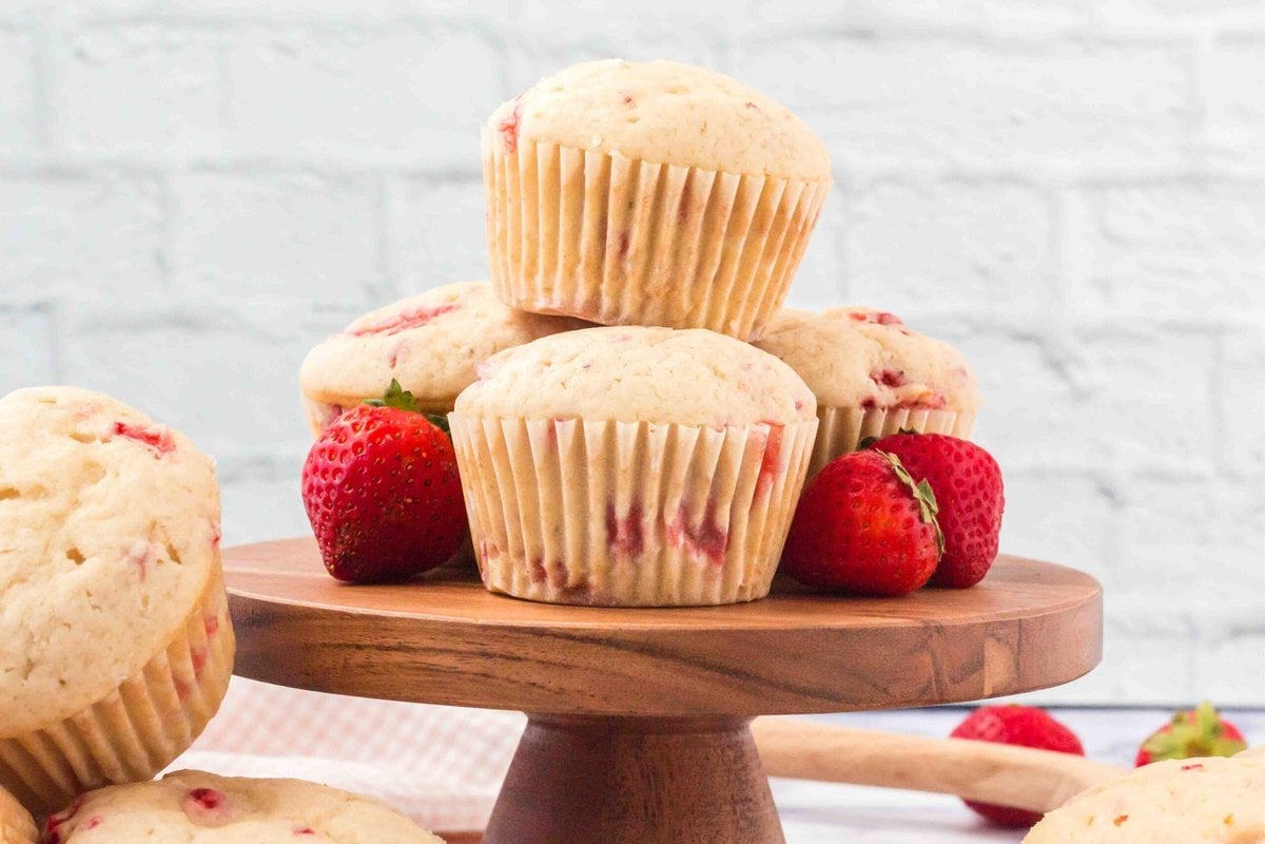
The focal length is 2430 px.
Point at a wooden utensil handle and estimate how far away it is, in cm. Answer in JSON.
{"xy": [926, 763], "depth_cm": 61.0}
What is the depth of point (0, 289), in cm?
77.7
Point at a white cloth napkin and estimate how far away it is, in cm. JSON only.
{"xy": [365, 748], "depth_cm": 65.7}
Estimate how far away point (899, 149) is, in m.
0.780
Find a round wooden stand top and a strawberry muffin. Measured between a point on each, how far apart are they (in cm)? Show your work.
Round wooden stand top: at (660, 640), depth: about 43.1 cm
Strawberry muffin: at (631, 465), depth: about 46.5 cm
Offset in the image plane: about 3.1 cm
Depth offset = 46.5 - 43.1 = 3.4 cm
Distance = sqrt(offset in the image plane^2 + depth offset^2) = sqrt(3.1^2 + 3.4^2) = 4.6 cm
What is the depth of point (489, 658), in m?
0.435
